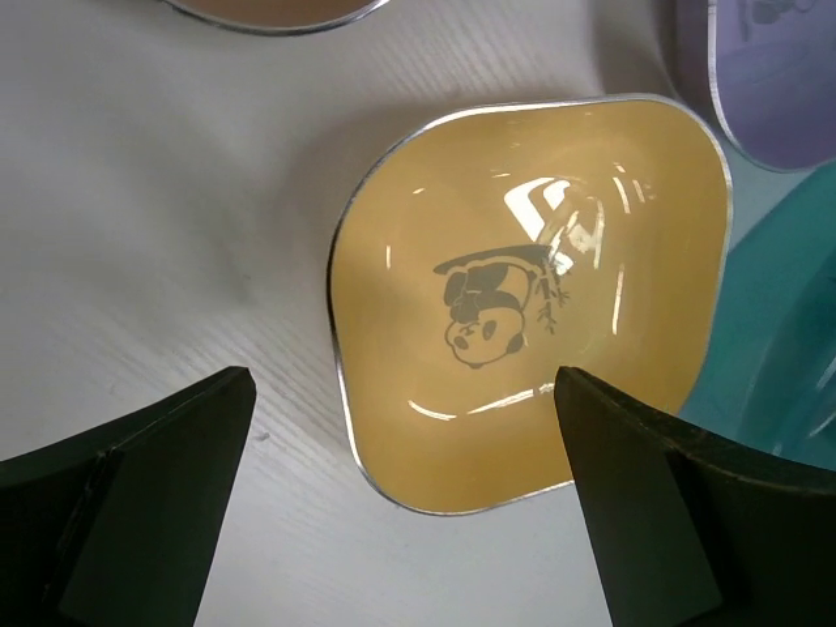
[request] hmm, the beige plate @ (524,241)... left of my hand or right?
[reply] right
[request] How far forward is the beige plate @ (524,241), measured from the fingertips along where the gripper points, in millimetres? A rough figure will do.
[reply] 65 mm
